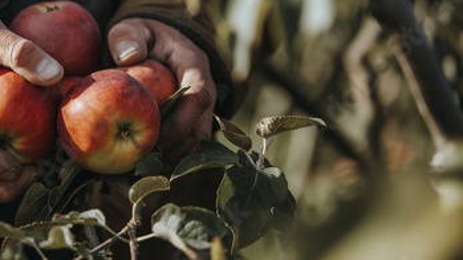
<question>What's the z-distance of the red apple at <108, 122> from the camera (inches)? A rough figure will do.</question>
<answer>28 inches</answer>
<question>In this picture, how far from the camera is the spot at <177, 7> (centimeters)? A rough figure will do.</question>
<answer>90 centimeters</answer>
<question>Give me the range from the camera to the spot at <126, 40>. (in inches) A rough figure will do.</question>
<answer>31 inches</answer>
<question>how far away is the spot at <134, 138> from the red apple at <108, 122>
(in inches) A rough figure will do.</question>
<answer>1 inch</answer>
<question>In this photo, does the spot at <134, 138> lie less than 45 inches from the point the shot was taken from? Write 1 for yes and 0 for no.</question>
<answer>1</answer>
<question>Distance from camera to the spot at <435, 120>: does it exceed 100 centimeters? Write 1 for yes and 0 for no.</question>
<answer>0</answer>
